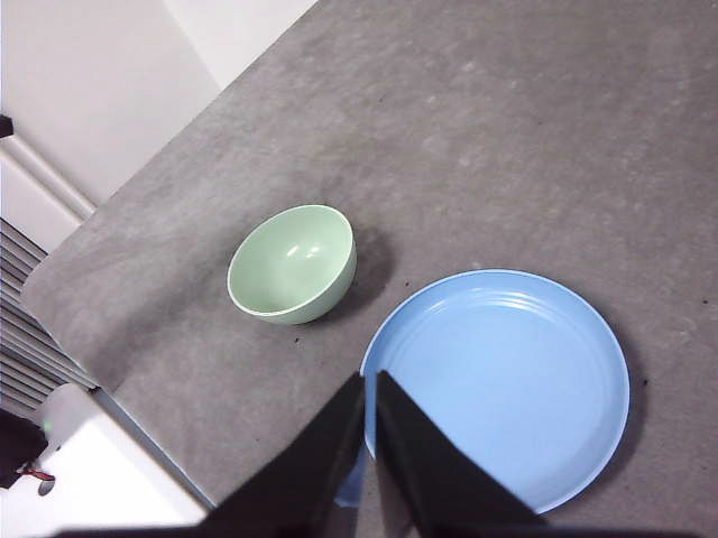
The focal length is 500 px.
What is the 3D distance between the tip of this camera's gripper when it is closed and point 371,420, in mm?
288

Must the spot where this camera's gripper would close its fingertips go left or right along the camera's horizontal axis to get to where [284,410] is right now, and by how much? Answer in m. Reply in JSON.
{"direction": "left", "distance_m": 0.075}

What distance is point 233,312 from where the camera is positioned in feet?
1.796

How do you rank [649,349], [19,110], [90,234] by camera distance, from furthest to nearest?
[19,110] > [90,234] > [649,349]

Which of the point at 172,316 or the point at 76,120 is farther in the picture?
the point at 76,120

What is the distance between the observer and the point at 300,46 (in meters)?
0.871

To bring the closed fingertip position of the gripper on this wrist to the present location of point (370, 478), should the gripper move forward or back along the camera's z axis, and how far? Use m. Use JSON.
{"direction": "forward", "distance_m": 0.266}

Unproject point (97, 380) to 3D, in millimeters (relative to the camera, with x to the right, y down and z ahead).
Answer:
(-295, 123, 554)

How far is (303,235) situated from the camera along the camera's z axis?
1.834 feet

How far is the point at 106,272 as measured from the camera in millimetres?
671

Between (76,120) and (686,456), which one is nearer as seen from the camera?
(686,456)

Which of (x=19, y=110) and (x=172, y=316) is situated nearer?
(x=172, y=316)

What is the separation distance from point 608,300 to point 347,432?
0.373 metres

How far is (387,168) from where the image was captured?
60.0cm

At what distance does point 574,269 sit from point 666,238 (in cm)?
7.6

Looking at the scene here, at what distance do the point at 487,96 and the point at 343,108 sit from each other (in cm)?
20.3

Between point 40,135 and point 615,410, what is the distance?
1.393 meters

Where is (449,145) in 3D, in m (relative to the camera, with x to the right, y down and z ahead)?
(0.094, -0.142, 0.585)

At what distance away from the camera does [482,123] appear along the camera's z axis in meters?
0.586

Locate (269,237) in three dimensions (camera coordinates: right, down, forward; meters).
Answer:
(-0.109, -0.034, 0.560)

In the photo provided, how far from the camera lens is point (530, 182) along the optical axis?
1.672 ft

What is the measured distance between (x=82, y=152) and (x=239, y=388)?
3.669ft

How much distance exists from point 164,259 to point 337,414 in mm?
605

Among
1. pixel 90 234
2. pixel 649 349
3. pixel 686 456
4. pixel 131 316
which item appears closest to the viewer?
pixel 686 456

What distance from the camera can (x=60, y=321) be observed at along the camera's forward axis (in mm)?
645

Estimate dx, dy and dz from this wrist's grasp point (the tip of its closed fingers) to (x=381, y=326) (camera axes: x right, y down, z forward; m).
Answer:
(0.011, 0.021, 0.311)

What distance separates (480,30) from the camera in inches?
27.66
